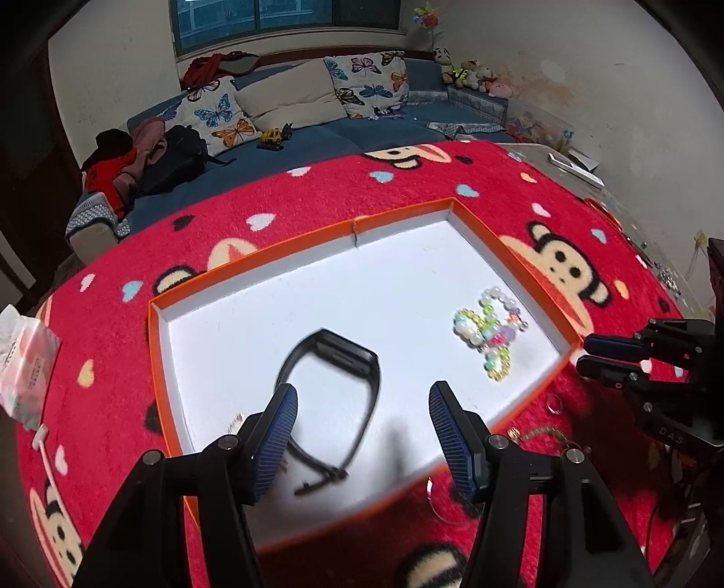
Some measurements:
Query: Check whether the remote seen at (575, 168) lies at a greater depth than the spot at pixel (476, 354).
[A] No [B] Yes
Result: B
